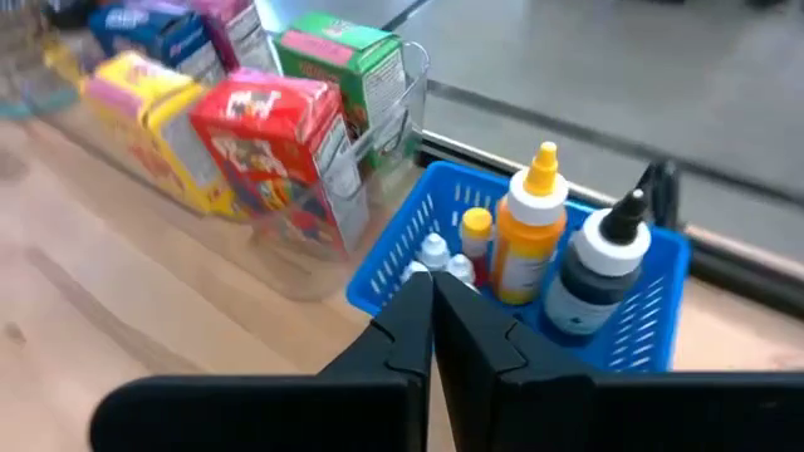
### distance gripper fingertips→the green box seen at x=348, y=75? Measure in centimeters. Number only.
16.6

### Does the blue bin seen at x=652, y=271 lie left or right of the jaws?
right

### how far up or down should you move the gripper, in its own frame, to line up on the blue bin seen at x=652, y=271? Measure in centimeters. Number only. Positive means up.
-5.3

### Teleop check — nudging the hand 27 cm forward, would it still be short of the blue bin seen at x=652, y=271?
no

